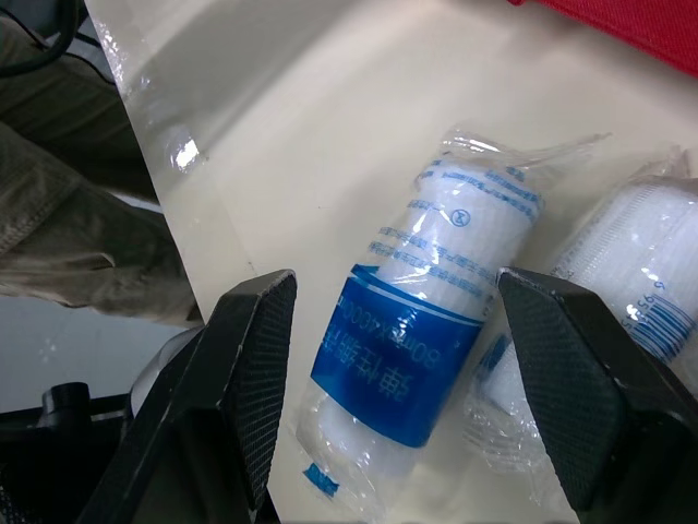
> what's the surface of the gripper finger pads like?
They're black with a fine textured grid pattern.
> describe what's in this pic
Two black gripper fingers are over a pale tabletop with white rolls in clear plastic wrappers, with something red at the top right and a person's trouser legs at the left.
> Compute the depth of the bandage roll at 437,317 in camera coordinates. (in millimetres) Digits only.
104
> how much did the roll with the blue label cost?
can't tell from the photo
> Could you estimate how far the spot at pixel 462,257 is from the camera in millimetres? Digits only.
107
